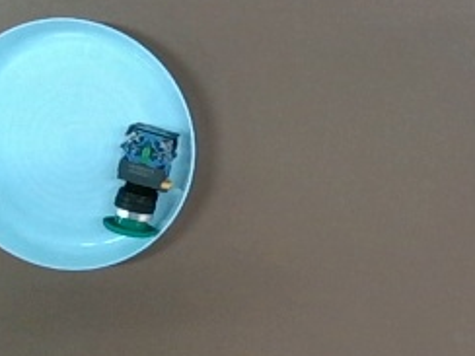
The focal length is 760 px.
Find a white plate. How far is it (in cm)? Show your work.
Position in the image: (43, 102)
Edge pixels: (68, 18), (68, 269)
Apparent size = 269 - 18 = 251 px
Real size: about 18.4 cm
Depth = focal length * real size / apparent size = 760 * 18.4 / 251 = 55.7 cm
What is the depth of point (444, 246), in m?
0.567
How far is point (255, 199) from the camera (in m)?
0.564
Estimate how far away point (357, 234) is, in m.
0.567
